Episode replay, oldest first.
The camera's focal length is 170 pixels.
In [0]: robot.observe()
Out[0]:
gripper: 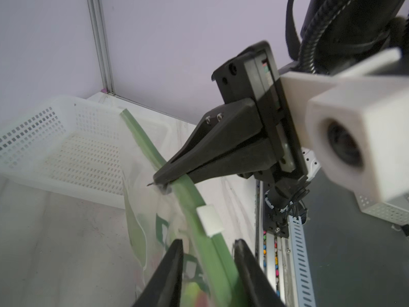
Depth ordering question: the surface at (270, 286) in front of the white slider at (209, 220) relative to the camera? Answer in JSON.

{"answer": true}

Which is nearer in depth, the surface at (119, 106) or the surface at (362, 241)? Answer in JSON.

{"answer": "surface at (362, 241)"}

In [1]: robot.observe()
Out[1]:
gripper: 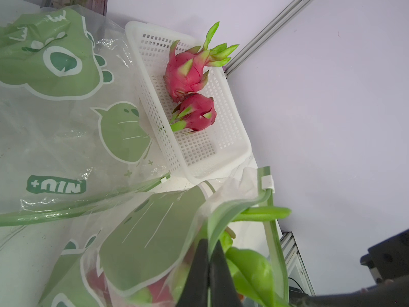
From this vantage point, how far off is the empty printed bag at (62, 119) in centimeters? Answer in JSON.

{"answer_cm": 24.3}

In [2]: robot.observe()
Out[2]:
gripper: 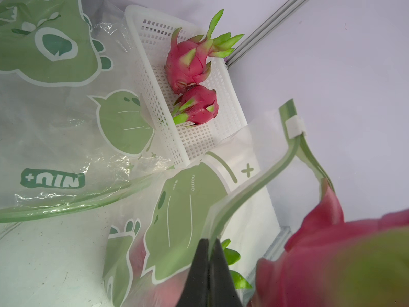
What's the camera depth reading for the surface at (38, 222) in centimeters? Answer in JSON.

{"answer_cm": 25.0}

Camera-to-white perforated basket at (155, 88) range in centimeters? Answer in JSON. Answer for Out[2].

{"answer_cm": 31.5}

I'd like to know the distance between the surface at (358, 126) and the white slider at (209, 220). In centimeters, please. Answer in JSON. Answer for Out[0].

{"answer_cm": 6.7}

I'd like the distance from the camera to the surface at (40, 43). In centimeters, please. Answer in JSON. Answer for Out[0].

{"answer_cm": 50.4}

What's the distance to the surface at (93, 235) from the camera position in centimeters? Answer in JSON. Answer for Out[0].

{"answer_cm": 38.5}

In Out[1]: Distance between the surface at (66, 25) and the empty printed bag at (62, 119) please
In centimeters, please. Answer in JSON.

{"answer_cm": 12.9}

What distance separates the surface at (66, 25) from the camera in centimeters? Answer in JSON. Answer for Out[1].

{"answer_cm": 25.2}

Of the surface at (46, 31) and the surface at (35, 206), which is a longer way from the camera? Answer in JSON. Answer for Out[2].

{"answer": "surface at (35, 206)"}

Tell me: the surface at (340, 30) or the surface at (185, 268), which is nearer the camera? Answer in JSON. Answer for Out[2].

{"answer": "surface at (185, 268)"}

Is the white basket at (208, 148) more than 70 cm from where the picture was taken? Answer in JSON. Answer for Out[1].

{"answer": false}

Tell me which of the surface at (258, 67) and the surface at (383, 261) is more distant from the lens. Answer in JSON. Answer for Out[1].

{"answer": "surface at (258, 67)"}

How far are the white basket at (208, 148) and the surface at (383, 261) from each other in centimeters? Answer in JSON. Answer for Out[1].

{"answer_cm": 43.6}

